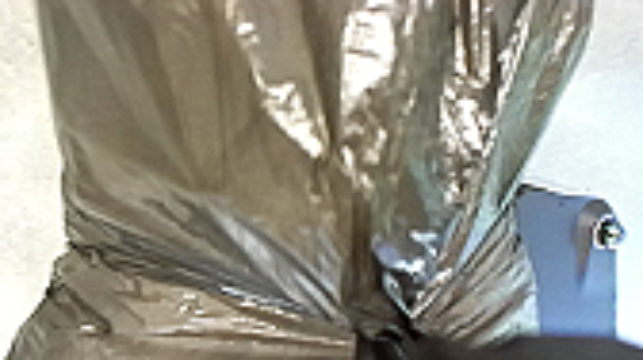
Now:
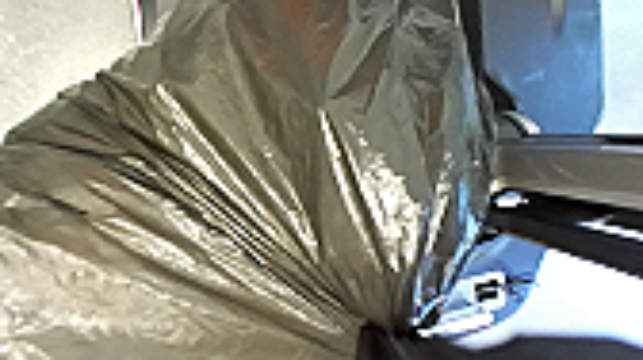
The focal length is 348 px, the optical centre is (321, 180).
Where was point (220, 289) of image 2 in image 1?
out of view
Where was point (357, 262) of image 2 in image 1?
out of view
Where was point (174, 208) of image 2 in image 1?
out of view
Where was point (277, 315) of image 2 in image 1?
out of view
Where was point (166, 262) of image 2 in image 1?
out of view
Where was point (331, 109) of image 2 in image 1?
out of view
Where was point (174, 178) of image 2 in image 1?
out of view
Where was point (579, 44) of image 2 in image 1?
[600, 279]
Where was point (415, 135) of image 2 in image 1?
out of view
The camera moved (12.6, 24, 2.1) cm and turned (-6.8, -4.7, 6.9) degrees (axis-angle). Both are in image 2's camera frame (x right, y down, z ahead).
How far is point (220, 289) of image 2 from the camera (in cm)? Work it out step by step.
In image 1: out of view, so can't triangulate
Depth ≈ 13.1 cm
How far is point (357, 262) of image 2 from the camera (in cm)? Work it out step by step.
In image 1: out of view, so can't triangulate
Depth ≈ 12.5 cm
